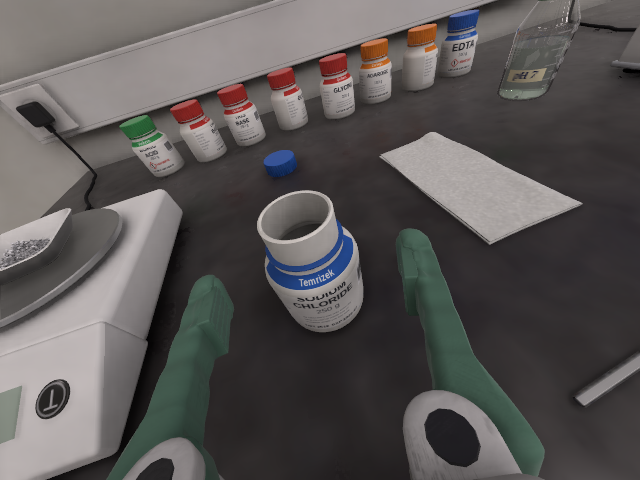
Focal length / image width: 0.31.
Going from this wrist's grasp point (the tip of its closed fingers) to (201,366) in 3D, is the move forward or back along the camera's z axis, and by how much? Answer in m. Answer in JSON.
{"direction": "back", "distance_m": 0.045}

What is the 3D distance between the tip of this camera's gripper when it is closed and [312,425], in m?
0.098

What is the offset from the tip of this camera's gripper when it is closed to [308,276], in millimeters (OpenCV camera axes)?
(-1, 2, -2)

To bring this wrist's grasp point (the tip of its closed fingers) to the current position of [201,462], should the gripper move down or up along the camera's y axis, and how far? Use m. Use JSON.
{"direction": "down", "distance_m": 0.033}

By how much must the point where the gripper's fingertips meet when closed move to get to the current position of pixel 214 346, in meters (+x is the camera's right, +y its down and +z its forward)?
(-0.043, 0.029, -0.031)

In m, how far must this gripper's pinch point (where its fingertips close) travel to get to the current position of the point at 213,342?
0.060

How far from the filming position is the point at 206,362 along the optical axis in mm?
93

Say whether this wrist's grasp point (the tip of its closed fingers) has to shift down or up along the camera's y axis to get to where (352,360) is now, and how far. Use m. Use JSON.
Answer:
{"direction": "down", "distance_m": 0.067}

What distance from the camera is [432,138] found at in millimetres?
334

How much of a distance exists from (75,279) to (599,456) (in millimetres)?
361

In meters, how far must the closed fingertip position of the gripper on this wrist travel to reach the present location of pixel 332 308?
0.033

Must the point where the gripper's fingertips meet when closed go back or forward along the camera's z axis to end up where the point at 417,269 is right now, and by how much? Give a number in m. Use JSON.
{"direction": "back", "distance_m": 0.038}

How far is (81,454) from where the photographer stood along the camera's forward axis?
5.31 inches

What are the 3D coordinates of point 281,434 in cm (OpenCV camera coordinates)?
(-2.4, 12.3, 14.2)

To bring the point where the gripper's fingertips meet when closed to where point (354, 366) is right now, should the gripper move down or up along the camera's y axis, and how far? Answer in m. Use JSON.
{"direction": "down", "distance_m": 0.070}

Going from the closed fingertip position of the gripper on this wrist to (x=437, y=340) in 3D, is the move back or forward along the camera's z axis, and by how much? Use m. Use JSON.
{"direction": "back", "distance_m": 0.068}

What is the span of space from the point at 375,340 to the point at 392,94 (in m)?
0.542

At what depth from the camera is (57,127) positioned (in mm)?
491

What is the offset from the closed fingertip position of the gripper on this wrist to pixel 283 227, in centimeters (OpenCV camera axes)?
(-2.0, -2.8, 2.2)

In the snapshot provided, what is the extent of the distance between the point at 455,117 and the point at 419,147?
0.368 feet
